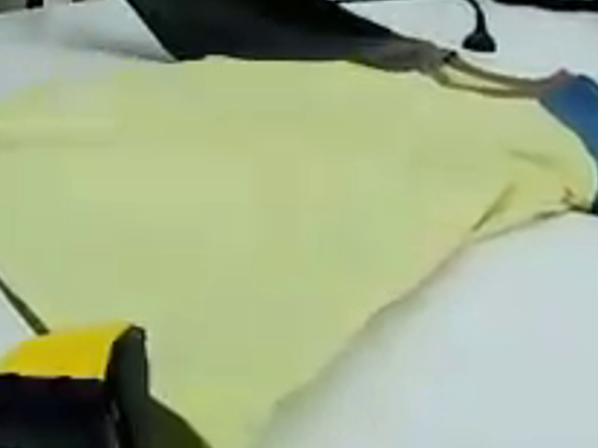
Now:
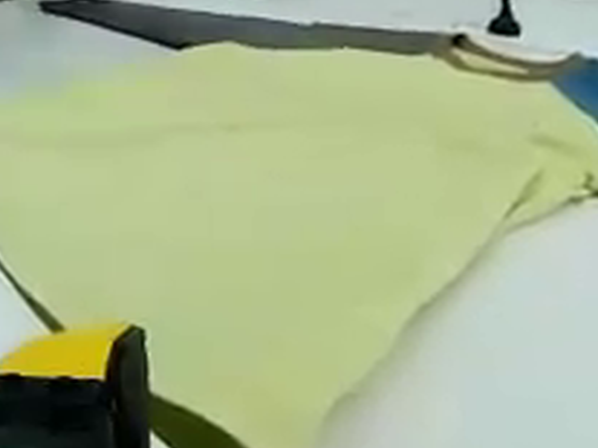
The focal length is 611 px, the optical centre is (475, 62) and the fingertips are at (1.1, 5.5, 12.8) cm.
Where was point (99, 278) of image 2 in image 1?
[85, 281]
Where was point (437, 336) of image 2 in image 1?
[404, 339]
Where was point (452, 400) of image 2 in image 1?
[413, 399]
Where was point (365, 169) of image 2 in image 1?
[342, 178]
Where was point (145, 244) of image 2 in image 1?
[128, 247]
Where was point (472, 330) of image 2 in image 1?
[445, 334]
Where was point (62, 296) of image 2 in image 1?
[47, 298]
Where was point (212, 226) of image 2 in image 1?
[192, 230]
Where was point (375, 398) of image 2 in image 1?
[335, 394]
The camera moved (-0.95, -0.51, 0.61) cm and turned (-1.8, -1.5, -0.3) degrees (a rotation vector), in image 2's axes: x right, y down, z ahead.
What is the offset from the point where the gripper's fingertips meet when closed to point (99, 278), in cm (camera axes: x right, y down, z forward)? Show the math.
In image 1: (85, 281)
Lens distortion: too large to triangulate
Depth by eye ≈ 17.9 cm
Right of the camera ≈ -13.5 cm
Down from the camera ≈ 7.8 cm
From the fingertips = (right, down, depth) - fingertips = (-13.5, 7.8, 17.9) - (1.1, 5.5, 12.8) = (-14.6, 2.3, 5.1) cm
Is that point where the fingertips would close? no
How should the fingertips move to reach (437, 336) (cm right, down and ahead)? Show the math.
In image 1: (404, 339)
Lens distortion: too large to triangulate
Depth by eye ≈ 18.9 cm
Right of the camera ≈ -1.3 cm
Down from the camera ≈ 9.2 cm
From the fingertips = (right, down, depth) - fingertips = (-1.3, 9.2, 18.9) - (1.1, 5.5, 12.8) = (-2.4, 3.7, 6.1) cm
Is that point where the fingertips would close? no
